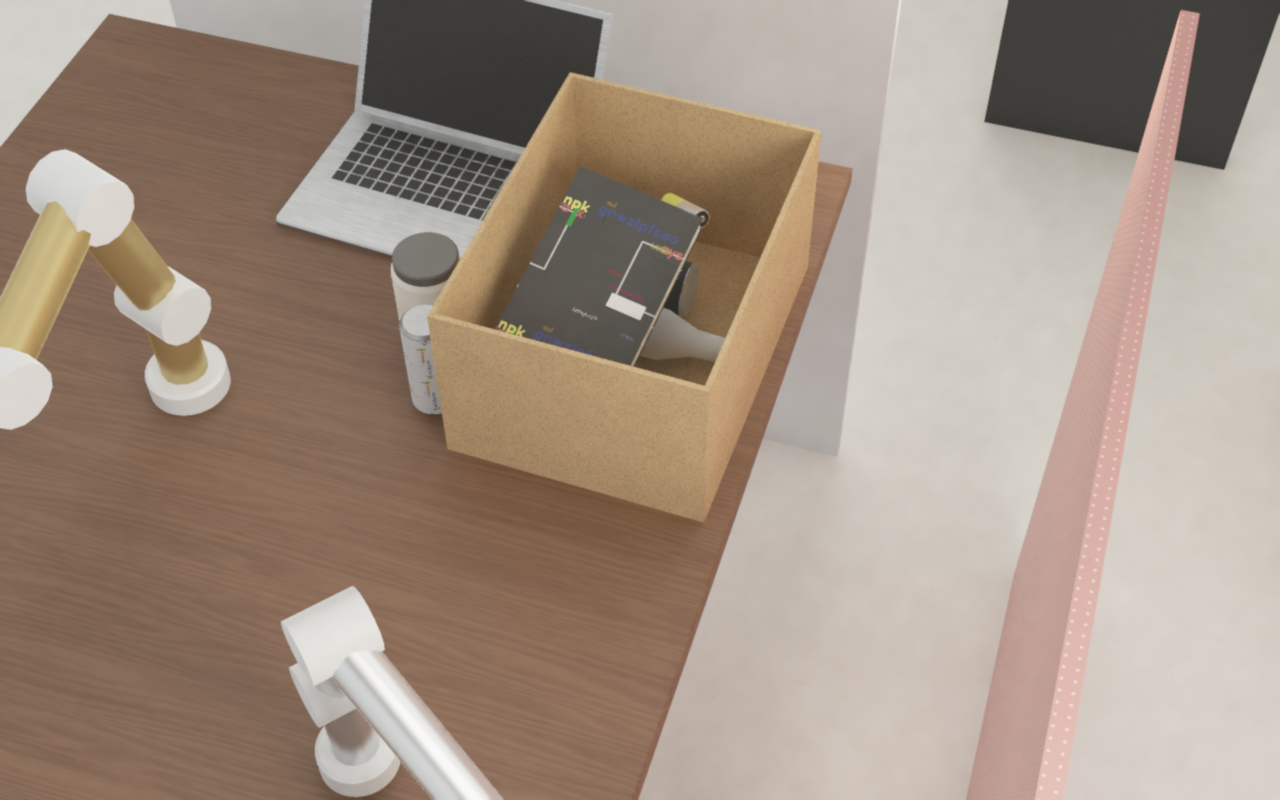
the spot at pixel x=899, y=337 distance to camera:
10.0 feet.
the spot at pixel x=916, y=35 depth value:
11.7 feet.
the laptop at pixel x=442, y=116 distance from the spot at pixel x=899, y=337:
3.8 feet.
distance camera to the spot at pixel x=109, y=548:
5.9 feet.
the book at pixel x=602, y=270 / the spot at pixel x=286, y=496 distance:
1.4 feet.
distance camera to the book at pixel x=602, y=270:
6.0 feet.
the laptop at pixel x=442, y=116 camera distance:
7.2 feet.
